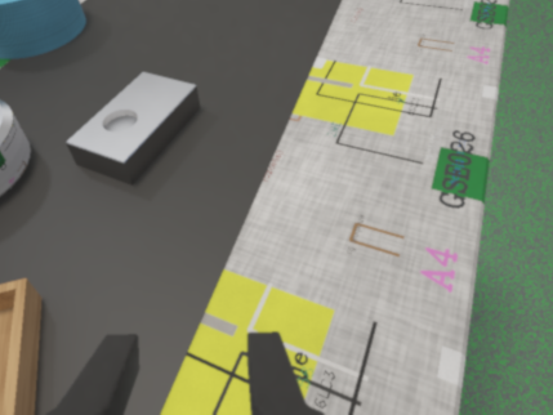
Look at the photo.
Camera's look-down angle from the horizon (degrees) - 51°
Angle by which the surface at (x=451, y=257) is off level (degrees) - 0°
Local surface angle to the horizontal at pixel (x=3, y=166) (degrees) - 90°
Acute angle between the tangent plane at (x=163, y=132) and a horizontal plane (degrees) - 89°
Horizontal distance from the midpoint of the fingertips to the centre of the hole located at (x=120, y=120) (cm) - 18 centimeters
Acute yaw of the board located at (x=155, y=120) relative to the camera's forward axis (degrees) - 26°
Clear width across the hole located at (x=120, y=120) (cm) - 2 centimeters
